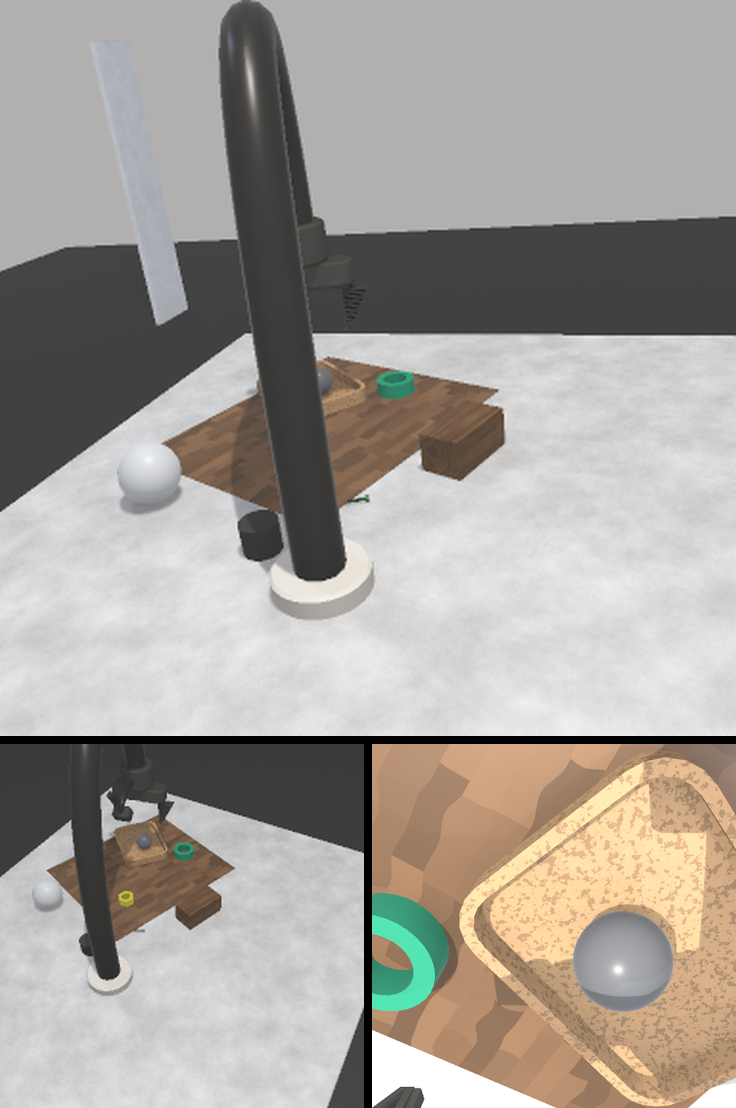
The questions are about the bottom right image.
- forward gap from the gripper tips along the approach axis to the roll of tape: 77 mm
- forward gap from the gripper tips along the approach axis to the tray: 93 mm
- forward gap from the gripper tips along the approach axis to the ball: 56 mm
